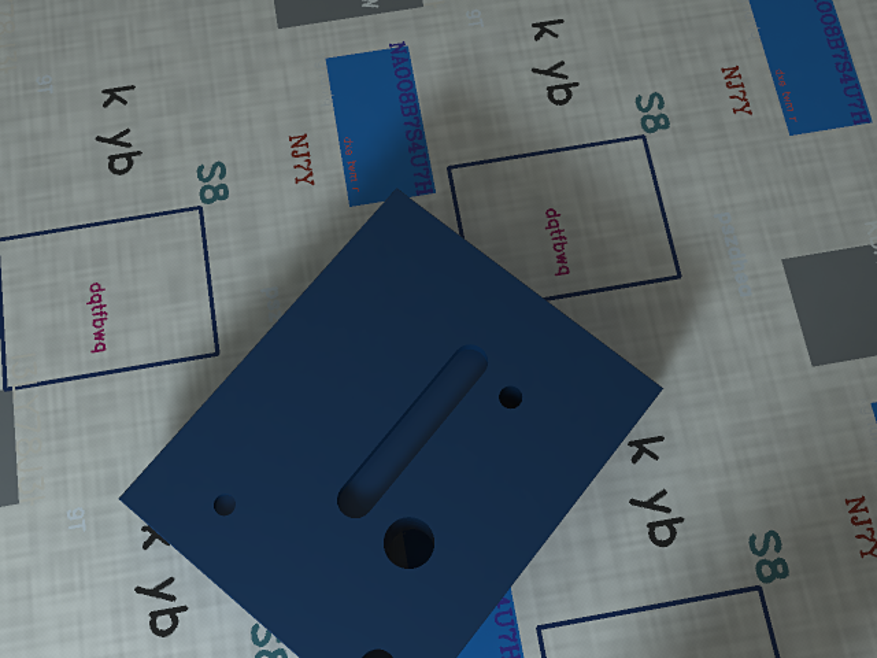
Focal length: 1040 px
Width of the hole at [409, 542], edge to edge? 2 centimetres
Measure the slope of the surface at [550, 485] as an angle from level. 0°
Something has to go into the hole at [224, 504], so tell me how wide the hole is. 1 centimetre
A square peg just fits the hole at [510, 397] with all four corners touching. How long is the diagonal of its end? 1 centimetre
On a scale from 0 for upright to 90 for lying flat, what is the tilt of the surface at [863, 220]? 90°
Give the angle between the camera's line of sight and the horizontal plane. 73°
